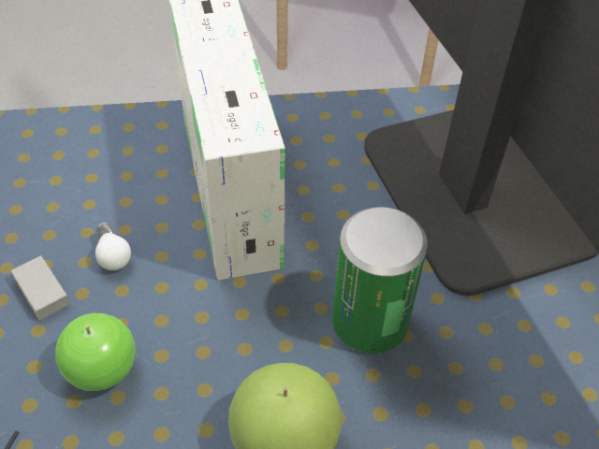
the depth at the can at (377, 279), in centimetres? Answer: Approximately 58.1 cm.
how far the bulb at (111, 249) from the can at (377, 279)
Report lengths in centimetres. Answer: Approximately 25.3 cm.
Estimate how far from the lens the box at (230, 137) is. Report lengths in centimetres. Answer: Approximately 60.7 cm.
